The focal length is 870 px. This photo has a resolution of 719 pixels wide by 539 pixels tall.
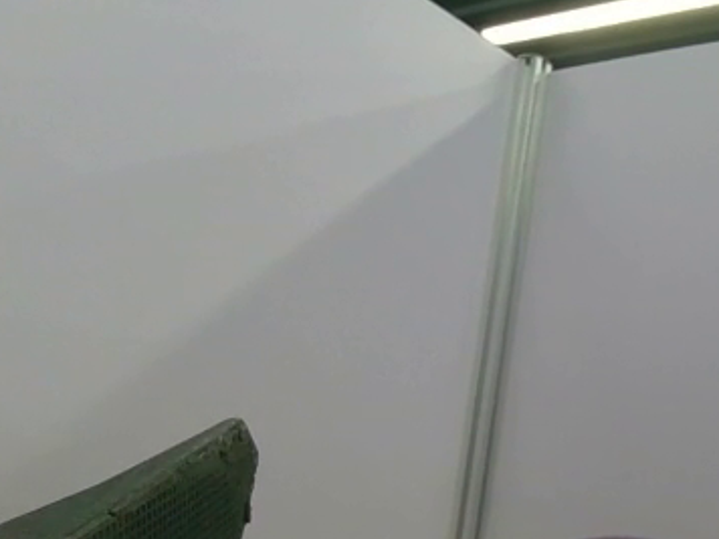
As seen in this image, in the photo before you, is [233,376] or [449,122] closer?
[233,376]

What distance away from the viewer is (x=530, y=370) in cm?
98.3

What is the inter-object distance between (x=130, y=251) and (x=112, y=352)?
0.263 feet

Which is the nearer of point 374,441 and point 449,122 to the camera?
point 374,441

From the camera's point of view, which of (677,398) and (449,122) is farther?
(449,122)

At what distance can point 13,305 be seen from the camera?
671mm

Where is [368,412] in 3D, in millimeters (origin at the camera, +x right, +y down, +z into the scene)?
(12, 147, 898)

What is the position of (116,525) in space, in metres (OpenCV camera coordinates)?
(-0.026, 0.028, 0.100)

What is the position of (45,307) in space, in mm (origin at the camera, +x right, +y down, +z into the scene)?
(-224, 29, 686)

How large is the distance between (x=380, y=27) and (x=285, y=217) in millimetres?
233

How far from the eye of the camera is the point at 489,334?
3.336 feet

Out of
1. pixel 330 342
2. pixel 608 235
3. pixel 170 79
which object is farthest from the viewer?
pixel 608 235

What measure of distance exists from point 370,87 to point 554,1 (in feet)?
8.990

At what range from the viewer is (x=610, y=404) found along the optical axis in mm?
898

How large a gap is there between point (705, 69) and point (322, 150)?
427 millimetres

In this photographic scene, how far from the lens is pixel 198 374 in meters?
0.770

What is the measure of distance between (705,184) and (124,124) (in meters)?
0.565

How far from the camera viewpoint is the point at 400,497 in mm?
927

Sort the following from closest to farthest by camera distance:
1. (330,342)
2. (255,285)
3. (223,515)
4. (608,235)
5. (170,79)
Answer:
1. (223,515)
2. (170,79)
3. (255,285)
4. (330,342)
5. (608,235)

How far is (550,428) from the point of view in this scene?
37.23 inches

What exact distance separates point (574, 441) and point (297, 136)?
1.408 ft

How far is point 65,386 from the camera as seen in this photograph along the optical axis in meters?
0.693

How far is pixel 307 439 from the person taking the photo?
843mm
